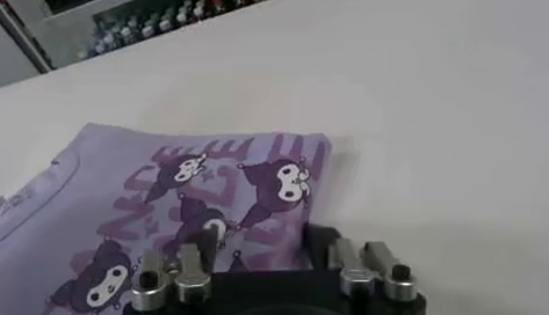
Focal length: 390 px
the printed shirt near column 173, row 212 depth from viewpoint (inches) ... 11
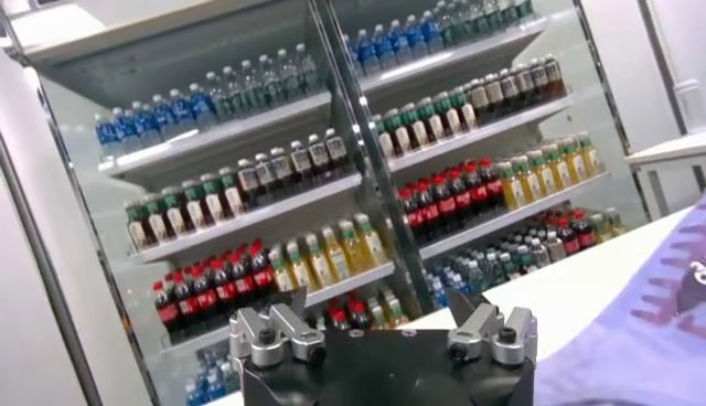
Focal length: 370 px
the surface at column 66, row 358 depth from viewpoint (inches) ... 72
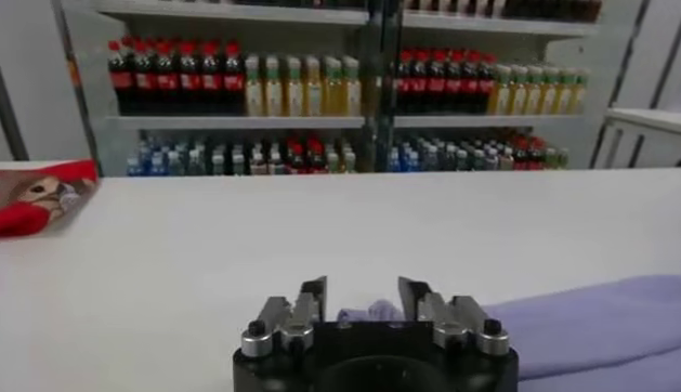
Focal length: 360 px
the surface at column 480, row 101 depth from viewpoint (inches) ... 57
